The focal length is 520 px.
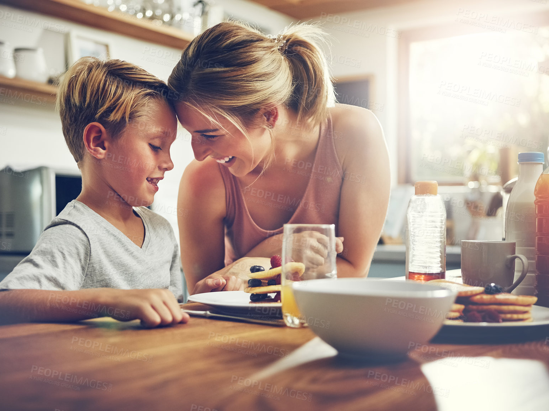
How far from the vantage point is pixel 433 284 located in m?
0.56

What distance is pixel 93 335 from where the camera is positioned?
62 cm

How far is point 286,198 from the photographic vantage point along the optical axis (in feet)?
5.04

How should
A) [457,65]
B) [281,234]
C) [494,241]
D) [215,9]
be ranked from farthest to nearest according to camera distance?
1. [457,65]
2. [215,9]
3. [281,234]
4. [494,241]

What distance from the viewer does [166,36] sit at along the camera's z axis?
9.66ft

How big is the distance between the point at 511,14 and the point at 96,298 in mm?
3618

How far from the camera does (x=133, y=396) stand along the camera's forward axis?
16.0 inches

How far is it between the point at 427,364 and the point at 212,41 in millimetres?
933

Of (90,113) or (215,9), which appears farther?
(215,9)

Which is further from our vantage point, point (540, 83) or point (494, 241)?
point (540, 83)

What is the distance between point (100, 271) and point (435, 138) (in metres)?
3.22

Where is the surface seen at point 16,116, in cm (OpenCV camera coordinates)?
(-120, -42, 244)

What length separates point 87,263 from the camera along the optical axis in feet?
3.43

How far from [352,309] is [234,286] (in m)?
0.58

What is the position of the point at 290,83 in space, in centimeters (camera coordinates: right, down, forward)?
(4, -32, 135)

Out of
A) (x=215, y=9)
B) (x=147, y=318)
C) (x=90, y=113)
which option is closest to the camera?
(x=147, y=318)

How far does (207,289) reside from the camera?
3.37 feet

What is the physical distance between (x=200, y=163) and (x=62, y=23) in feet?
5.14

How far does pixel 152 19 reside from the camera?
9.40 feet

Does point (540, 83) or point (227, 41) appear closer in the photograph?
point (227, 41)

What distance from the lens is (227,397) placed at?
0.41 meters

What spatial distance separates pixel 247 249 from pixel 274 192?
0.19 m

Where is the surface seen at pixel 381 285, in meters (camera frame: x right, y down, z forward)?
(0.12, 0.09, 0.60)
